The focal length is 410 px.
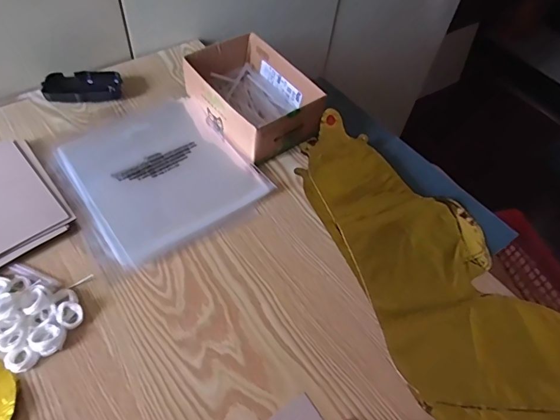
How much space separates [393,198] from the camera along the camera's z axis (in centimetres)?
55.8

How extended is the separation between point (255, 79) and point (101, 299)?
0.40m

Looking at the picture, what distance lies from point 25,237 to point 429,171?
1.822 ft

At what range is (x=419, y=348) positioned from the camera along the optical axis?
17.24 inches

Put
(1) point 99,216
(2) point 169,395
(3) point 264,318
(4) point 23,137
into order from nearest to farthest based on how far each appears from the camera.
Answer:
1. (2) point 169,395
2. (3) point 264,318
3. (1) point 99,216
4. (4) point 23,137

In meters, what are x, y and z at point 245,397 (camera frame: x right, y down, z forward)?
(-0.033, 0.179, 0.395)

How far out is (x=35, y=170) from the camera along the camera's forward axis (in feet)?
1.71

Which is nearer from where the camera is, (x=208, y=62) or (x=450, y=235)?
(x=450, y=235)

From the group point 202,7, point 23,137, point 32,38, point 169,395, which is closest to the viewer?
point 169,395

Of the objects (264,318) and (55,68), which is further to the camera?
(55,68)

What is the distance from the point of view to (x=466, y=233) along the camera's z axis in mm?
551

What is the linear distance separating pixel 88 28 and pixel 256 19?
0.45 meters

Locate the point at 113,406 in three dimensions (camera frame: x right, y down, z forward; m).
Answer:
(-0.155, 0.182, 0.378)

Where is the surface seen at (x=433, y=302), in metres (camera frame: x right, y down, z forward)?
(0.173, 0.105, 0.476)

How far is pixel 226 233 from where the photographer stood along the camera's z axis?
19.86 inches

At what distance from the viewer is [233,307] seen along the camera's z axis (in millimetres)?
448

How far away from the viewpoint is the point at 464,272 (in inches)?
20.10

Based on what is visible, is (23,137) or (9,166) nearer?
(9,166)

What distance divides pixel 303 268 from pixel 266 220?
0.261ft

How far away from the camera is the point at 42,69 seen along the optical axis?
66.7 cm

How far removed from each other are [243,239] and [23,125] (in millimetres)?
372

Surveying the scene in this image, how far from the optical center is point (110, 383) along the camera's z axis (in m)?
0.39

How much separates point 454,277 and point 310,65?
2.435ft
